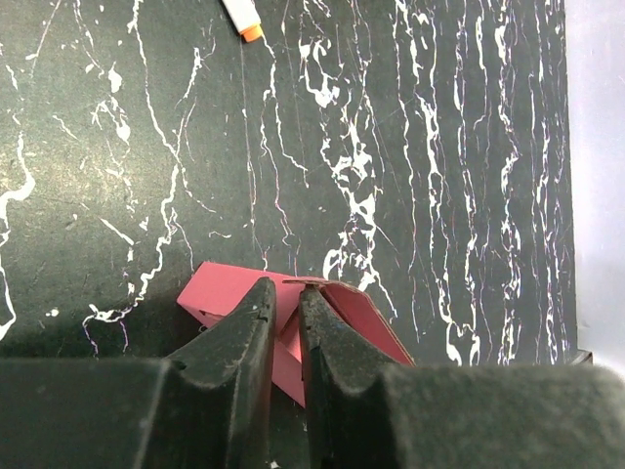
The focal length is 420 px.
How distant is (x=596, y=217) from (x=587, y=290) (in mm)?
115

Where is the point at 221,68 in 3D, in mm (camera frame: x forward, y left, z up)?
(219, 48, 86)

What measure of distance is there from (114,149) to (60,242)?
0.046 metres

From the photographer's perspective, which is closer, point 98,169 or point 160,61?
point 98,169

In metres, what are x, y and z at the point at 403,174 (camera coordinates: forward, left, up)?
(0.335, -0.071, 0.047)

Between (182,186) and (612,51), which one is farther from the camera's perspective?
(612,51)

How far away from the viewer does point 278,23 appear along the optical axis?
24.7 cm

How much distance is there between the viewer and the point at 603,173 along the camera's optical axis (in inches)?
25.47

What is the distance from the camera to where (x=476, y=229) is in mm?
422

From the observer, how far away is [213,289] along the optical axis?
7.37 inches

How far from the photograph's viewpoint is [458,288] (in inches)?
15.54

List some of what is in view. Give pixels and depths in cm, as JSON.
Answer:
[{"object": "paper box", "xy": [223, 292], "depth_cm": 18.2}]

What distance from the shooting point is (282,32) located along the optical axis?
24.9 cm

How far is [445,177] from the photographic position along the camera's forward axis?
382 mm

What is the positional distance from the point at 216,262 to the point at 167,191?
4.3cm

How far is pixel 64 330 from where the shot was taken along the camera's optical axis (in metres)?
0.165

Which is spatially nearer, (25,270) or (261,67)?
(25,270)

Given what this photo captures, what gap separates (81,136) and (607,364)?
776mm
